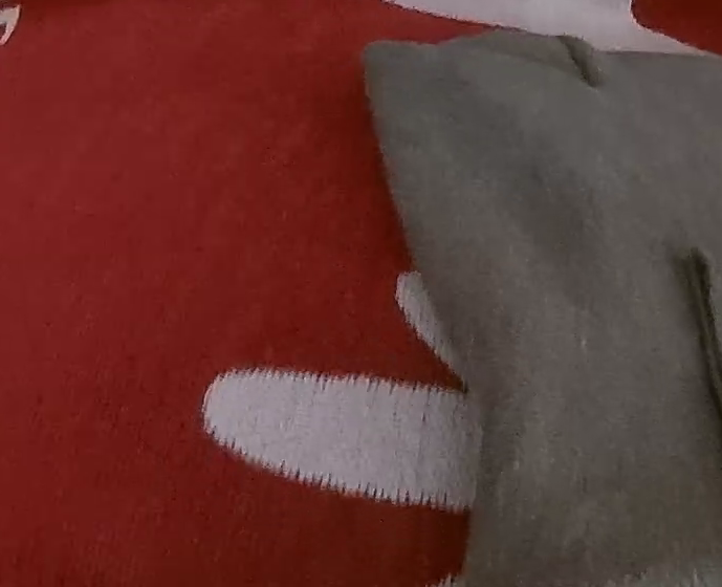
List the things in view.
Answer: Grey fabric, red cloth with white shapes
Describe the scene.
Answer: A piece of grey fabric with a few creases lies on the right side of the view. Beneath it is a red cloth with white, rounded shapes that have jagged edges. The lighting is rather dim.
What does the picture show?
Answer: It shows a creased grey fabric item lying on a red cloth patterned with white shapes.
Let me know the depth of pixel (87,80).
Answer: It's roughly 21.7 centimetres from the lens.
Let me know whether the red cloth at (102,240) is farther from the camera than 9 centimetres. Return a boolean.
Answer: true
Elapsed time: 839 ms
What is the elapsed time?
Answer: The elapsed time is 839 ms.
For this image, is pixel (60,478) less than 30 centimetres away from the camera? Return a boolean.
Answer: true
